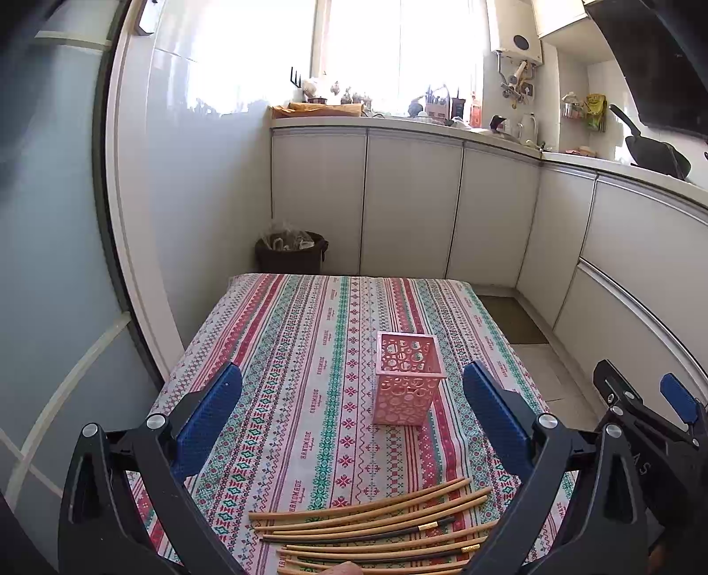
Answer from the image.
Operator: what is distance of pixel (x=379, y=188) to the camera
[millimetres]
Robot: ~1074 millimetres.
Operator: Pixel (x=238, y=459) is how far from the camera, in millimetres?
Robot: ~273 millimetres.
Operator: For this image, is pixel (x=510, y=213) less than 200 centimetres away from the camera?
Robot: Yes.
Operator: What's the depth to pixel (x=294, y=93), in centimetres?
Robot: ~113.9 centimetres.
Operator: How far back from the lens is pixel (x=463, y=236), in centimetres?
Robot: ~115.3 centimetres.
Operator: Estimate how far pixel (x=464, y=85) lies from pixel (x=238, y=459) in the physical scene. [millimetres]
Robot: ~2010 millimetres.
